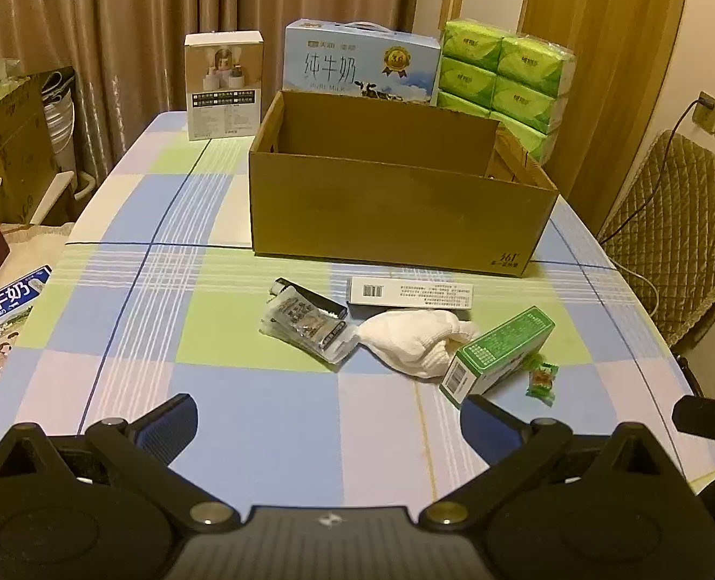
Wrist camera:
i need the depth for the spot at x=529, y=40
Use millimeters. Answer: The camera is 619 mm from the spot at x=529, y=40.
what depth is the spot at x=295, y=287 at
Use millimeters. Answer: 415 mm.
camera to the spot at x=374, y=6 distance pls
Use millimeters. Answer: Its depth is about 1286 mm.
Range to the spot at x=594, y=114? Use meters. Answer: Maybe 0.835 m.
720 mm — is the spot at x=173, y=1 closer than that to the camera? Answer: no
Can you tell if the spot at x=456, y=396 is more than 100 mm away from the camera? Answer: yes
